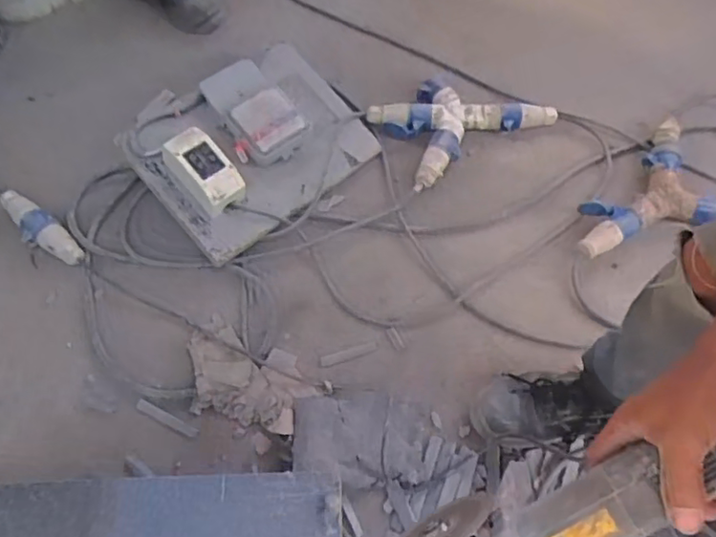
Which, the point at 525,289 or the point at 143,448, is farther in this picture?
the point at 525,289

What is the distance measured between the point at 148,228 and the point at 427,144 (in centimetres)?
55.0

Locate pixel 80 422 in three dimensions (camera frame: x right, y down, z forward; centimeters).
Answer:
(-45.9, 25.6, 99.3)

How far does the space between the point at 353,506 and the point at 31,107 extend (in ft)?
3.34

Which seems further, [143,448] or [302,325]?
[302,325]

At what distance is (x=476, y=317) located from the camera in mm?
1044

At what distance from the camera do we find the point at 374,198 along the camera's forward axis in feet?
3.75

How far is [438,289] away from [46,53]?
937 mm

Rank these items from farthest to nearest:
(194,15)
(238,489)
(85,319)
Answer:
(194,15) > (85,319) > (238,489)

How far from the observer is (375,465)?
0.93m

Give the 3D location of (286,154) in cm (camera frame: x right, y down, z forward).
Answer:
(-13.0, -20.7, 108.6)

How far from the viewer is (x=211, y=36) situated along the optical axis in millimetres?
1304

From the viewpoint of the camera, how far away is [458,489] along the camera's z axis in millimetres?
904

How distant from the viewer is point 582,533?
1.478ft

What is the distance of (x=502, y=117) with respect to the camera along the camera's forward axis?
1.18m

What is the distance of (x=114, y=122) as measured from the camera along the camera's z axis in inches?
51.14

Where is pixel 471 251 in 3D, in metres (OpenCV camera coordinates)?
(0.207, -0.030, 1.091)

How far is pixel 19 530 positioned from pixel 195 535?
0.653 ft

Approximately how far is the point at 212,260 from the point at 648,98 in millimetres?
1048

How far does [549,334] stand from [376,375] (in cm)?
30.8

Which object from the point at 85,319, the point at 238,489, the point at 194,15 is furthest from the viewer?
the point at 194,15

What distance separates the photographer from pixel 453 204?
1.12 m
